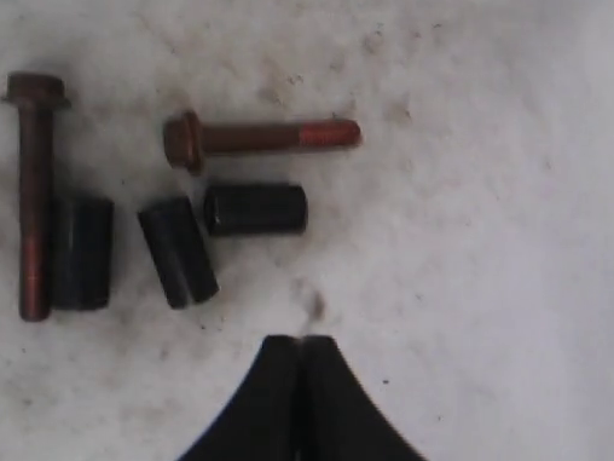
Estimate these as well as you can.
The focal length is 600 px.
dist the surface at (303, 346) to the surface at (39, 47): 14.1 centimeters
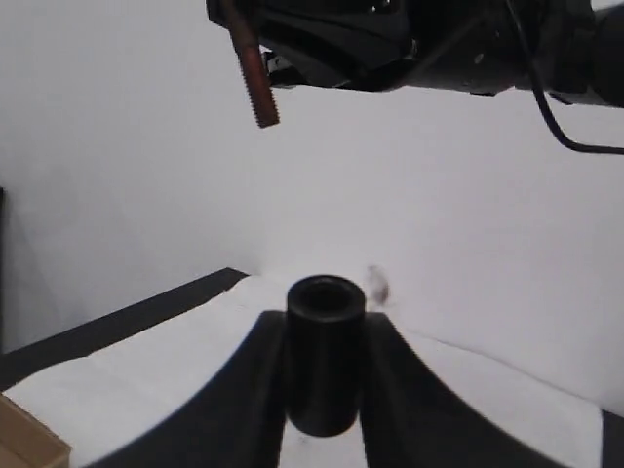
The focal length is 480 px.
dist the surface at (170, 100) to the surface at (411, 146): 48.2 centimeters
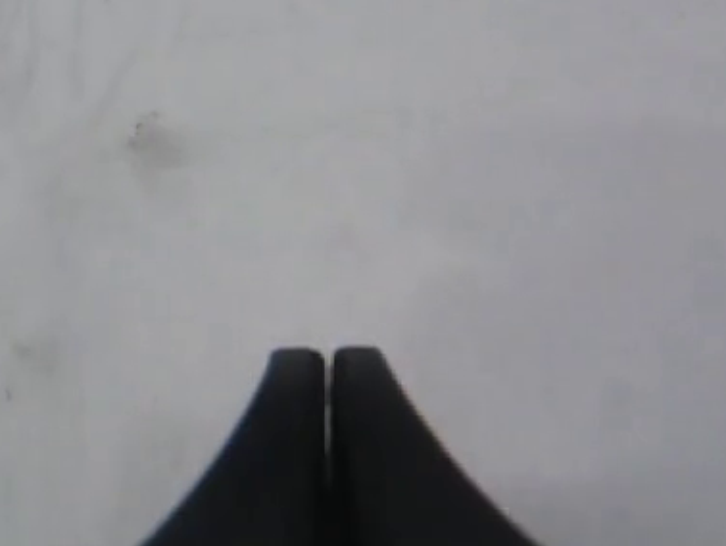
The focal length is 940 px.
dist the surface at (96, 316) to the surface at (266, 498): 15.6 centimeters
